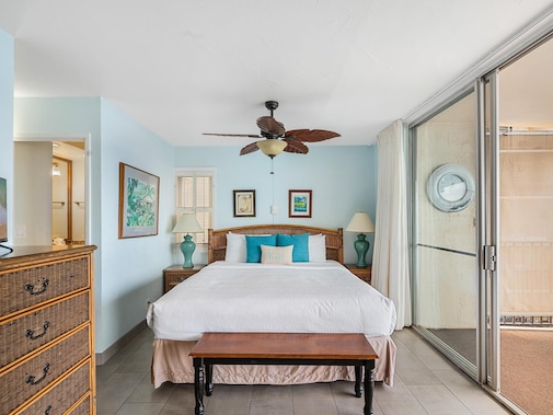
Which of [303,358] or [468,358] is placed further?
[468,358]

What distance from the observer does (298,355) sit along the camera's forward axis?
2140mm

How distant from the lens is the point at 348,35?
2.12m

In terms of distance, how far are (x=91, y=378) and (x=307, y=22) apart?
2493 mm

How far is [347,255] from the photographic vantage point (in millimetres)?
5145

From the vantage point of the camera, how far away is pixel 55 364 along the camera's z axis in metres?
1.63

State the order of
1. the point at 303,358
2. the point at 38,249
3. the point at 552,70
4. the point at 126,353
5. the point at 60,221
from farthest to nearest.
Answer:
the point at 60,221 → the point at 126,353 → the point at 552,70 → the point at 303,358 → the point at 38,249

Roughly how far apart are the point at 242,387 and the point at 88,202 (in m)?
2.24

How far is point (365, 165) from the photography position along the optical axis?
207 inches

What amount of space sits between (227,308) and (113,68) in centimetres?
207

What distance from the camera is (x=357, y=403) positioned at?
2389mm

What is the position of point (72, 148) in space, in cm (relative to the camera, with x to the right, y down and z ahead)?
(-303, -87, 489)

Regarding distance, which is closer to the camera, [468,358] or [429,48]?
[429,48]

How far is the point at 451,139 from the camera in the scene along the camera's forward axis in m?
3.29

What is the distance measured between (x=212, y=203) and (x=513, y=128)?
4061 mm

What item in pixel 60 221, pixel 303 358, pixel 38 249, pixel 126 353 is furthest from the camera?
pixel 60 221

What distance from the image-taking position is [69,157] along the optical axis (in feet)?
17.3

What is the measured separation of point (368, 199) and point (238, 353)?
3.67 metres

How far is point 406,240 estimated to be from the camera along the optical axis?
3947 mm

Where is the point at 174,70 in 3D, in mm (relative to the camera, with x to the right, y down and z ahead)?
(-802, -1075, 2607)

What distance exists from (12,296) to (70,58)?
6.03 feet

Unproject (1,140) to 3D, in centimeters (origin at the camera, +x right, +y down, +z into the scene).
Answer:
(-172, -42, 206)
